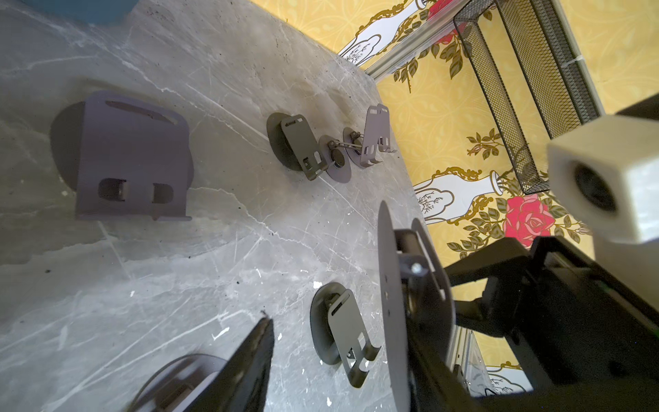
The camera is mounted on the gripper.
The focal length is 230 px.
1. Does the spot at (223, 22) lie beyond 40 centimetres of the camera? Reply YES or NO.
NO.
2. What's nearer the camera in this picture, the spot at (290, 321) or the spot at (480, 19)? Reply in plain English.
The closer one is the spot at (290, 321).
3. I need the actual distance from the spot at (253, 284) to the spot at (105, 380), not the on-screen one. Reply in plain English.
Roughly 10.7 centimetres.
4. I want to know how far the spot at (105, 380) is from the camera. Reply in plain English.
Close to 13.4 centimetres.
5. What's the 3D distance the spot at (223, 22) to the spot at (576, 225)? Reply in plain English.
About 81.4 centimetres, straight-line.
6. Looking at this photo, what's the depth of the spot at (253, 284)? Reply in plain English.
Roughly 22.1 centimetres from the viewpoint.
7. What depth does the camera see the spot at (576, 225) at? Reply in plain English.
About 55.0 centimetres.
8. Report the point-to-point distance between the spot at (480, 19) and the spot at (417, 209). Reply in plain English.
47.9 centimetres
